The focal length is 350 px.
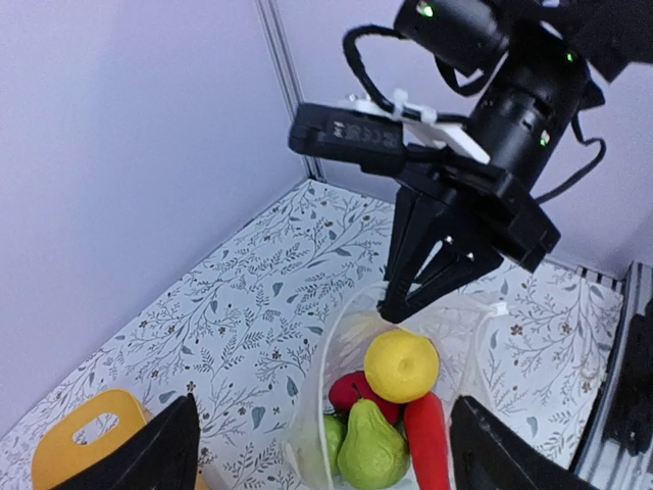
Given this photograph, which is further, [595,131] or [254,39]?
[254,39]

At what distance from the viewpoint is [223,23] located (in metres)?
0.566

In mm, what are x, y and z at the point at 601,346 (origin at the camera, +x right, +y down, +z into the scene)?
(377, 143, 353)

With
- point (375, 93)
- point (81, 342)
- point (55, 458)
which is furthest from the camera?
point (81, 342)

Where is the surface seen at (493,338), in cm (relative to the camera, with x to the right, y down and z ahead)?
(22.8, 13.1, 41.9)

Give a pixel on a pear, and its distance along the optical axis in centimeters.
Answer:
[372, 456], 26.7 centimeters

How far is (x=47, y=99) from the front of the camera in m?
0.390

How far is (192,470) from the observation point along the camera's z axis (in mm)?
81

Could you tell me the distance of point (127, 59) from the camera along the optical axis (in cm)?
46.4

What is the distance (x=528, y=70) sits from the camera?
160mm

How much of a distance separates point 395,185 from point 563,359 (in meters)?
0.465

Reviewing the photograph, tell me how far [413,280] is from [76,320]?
2.046ft

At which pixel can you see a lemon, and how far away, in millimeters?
[401, 364], 297 millimeters

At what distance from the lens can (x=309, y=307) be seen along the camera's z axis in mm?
535

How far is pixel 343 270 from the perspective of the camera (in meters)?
0.580

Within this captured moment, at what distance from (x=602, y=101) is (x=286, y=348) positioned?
18.52 inches

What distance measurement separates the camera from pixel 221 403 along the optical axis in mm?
437

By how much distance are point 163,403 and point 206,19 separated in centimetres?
66.9

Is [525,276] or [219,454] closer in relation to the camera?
[219,454]

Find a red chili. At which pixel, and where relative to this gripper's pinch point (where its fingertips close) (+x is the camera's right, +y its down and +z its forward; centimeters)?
[429, 441], offset (9.1, 12.3, 16.5)
